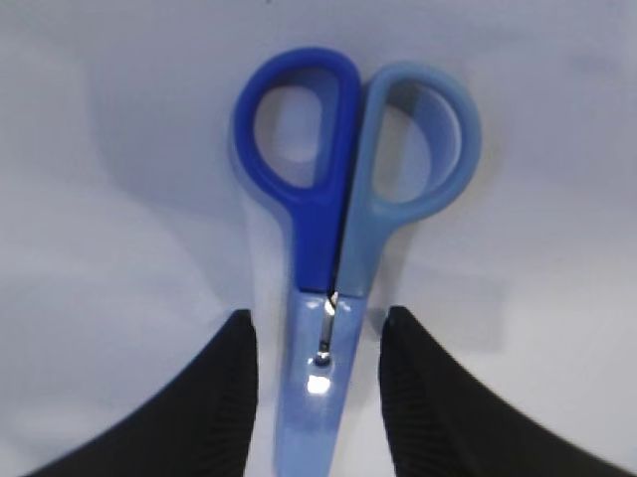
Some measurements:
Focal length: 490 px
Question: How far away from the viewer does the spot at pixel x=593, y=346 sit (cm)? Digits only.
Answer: 13.1

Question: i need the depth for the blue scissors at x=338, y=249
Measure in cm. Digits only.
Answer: 11.6

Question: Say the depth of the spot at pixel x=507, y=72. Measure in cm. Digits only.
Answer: 10.8

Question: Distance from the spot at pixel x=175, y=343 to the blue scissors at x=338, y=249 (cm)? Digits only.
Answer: 5.2

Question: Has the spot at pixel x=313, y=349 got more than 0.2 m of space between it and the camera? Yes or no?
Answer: No.

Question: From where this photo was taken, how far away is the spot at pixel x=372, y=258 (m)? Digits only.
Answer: 0.115

